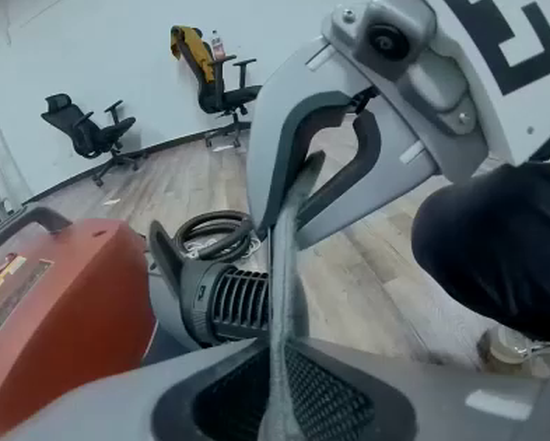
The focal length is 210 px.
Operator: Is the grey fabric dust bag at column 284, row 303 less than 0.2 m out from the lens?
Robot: yes
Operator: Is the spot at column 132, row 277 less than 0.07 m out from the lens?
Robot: no
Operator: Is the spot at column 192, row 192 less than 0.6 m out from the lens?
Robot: no
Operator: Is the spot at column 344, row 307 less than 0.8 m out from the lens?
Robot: yes
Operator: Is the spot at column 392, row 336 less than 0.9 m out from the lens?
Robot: yes
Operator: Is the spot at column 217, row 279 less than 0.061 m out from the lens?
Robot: no
